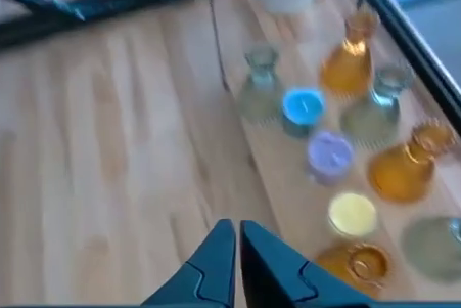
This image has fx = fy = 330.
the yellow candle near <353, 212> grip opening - 5 centimeters.
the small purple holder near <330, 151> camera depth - 37 centimeters.
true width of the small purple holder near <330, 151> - 5 centimeters.
